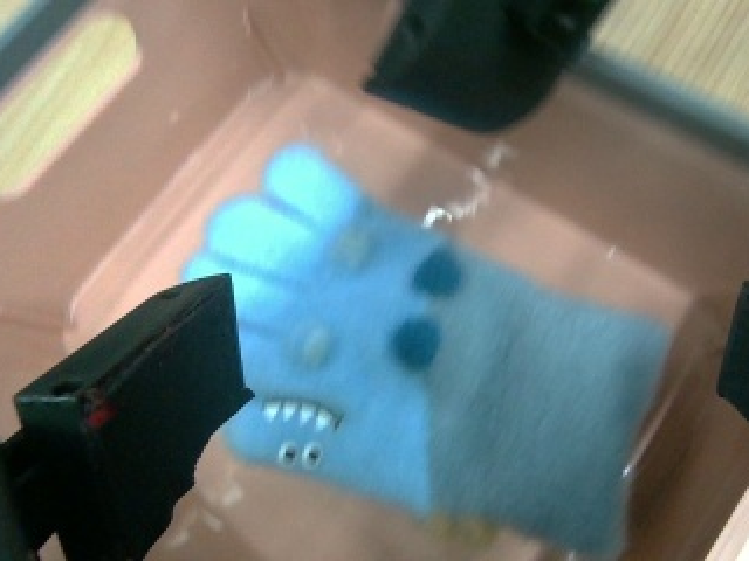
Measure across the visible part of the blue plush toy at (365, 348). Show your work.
Real size ≈ 19.5 cm
Edge pixels: (192, 259), (621, 479)
Size in the image = √((621 − 192)² + (479 − 259)²) = 482 px
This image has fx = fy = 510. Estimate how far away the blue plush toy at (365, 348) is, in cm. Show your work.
Distance = focal length × real size ÷ size in the image = 510 × 19.5 ÷ 482 = 20.6 cm
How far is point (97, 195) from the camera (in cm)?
21.9
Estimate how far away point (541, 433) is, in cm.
18.7
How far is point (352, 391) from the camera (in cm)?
20.0
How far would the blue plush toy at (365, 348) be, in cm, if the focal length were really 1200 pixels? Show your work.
Distance = focal length × real size ÷ size in the image = 1200 × 19.5 ÷ 482 = 48.5 cm
